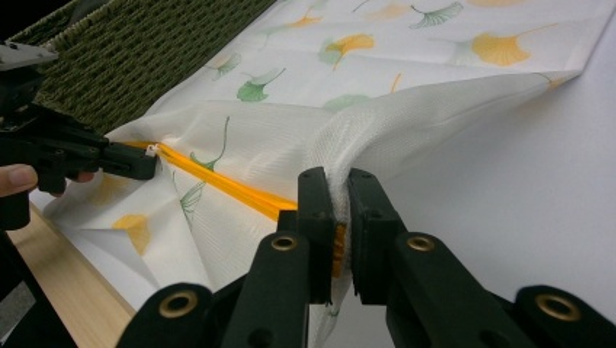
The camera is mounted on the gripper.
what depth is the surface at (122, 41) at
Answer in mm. Looks like 368 mm.
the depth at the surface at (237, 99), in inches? Its depth is about 13.8 in.
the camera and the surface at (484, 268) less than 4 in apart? nope
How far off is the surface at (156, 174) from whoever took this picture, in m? 0.292 m, roughly.
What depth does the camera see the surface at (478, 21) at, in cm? The camera is 28.6 cm from the surface at (478, 21).
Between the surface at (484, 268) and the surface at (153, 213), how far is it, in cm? It comes to 24.3 cm.
